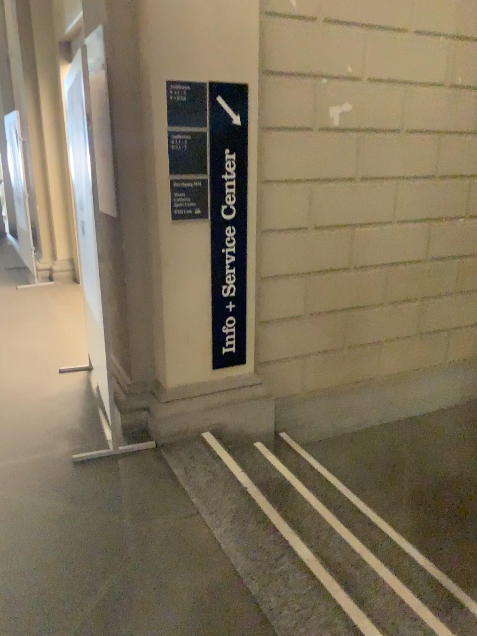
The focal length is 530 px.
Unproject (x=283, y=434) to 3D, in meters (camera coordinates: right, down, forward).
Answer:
(0.28, 0.77, 3.44)

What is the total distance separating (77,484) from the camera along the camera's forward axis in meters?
2.49

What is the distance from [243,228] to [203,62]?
2.70 feet

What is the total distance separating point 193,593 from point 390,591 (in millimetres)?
789

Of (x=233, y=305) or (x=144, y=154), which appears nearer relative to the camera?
(x=144, y=154)

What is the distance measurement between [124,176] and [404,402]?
2606 millimetres

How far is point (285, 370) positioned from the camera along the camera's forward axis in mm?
3410

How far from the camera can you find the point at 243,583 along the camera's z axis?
75.5 inches

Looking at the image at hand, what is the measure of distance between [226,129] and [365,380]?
2009 mm

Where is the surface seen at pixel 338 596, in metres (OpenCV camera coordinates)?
(0.34, 0.98, 1.86)

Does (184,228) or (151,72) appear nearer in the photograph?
(151,72)

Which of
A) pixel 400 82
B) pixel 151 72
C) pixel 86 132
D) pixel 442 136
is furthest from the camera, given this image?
pixel 442 136

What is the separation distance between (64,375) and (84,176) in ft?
5.91

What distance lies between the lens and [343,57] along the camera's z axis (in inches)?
117

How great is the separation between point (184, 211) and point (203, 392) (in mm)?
1002

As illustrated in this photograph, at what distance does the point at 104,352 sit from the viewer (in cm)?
274

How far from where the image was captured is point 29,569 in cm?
200

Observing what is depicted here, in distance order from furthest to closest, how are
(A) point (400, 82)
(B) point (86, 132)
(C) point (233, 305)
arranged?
1. (A) point (400, 82)
2. (C) point (233, 305)
3. (B) point (86, 132)

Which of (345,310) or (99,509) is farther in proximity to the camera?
(345,310)

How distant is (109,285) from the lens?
8.36 feet

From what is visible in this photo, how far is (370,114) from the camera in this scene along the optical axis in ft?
10.4

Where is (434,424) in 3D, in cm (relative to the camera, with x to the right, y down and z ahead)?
(143, 80, 388)

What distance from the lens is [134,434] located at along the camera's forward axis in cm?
291
